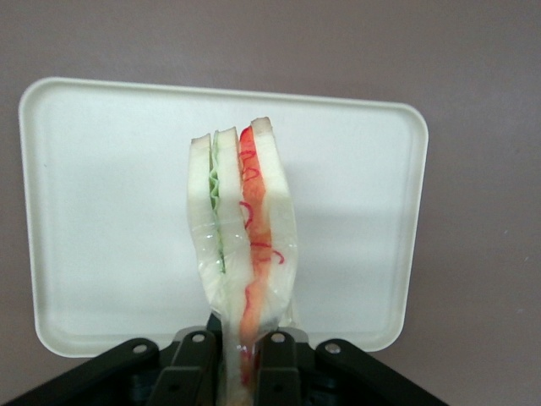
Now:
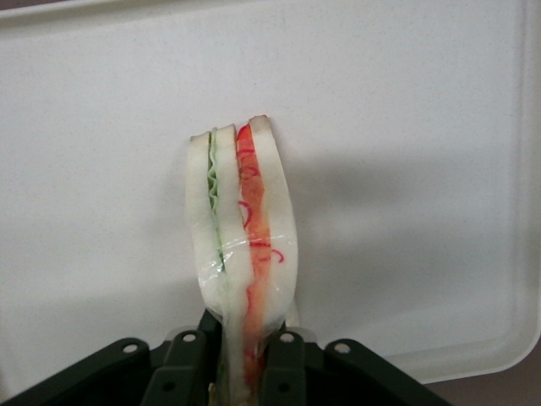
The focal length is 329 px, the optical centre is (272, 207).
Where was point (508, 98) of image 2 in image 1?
[399, 187]
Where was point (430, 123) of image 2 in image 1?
[355, 192]
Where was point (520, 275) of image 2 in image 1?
[395, 292]
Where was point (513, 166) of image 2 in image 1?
[398, 225]
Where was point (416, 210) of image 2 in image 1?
[340, 241]
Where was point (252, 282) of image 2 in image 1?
moved
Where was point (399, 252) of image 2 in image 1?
[327, 265]
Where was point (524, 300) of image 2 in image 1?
[396, 308]
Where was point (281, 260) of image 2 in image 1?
moved
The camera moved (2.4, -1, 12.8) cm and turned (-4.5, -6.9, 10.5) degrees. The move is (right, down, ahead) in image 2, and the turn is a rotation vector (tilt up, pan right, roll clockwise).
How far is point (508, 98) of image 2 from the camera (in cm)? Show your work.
In image 1: (399, 187)
Lens distortion: small
Corrected for the turn = (399, 187) rotated by (4.5, 6.9, -10.5) degrees = (440, 131)
Shift in x = 440 - 508 = -68 px
Pixels from centre = 440 - 272 = 168 px
Depth = (focal length * move right - pixels from centre * move ahead) / shift = (329 * 2.4 - 168 * 12.8) / (-68) = (789.6 - 2150.4) / (-68) = -1360.8 / (-68) = 20.0 cm
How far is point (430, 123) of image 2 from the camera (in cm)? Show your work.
In image 1: (355, 192)
Lens distortion: small
Corrected for the turn = (355, 192) rotated by (4.5, 6.9, -10.5) degrees = (393, 146)
Shift in x = 393 - 430 = -37 px
Pixels from centre = 393 - 272 = 121 px
Depth = (focal length * move right - pixels from centre * move ahead) / shift = (329 * 2.4 - 121 * 12.8) / (-37) = (789.6 - 1548.8) / (-37) = -759.2 / (-37) = 20.5 cm
